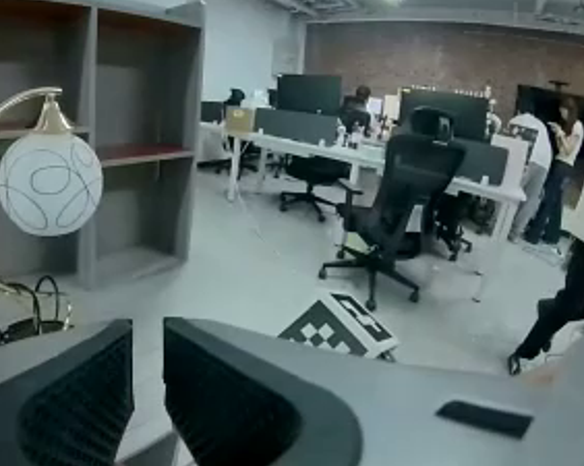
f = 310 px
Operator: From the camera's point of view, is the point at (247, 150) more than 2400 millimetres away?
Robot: Yes
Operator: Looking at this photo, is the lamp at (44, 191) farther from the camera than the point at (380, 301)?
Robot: No
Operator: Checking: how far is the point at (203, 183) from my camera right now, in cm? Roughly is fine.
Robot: 344 centimetres
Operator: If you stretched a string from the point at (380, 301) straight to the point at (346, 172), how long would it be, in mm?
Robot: 1280 millimetres
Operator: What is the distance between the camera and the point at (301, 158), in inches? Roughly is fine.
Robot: 118 inches
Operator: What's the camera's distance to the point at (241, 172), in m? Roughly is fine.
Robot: 3.81 metres
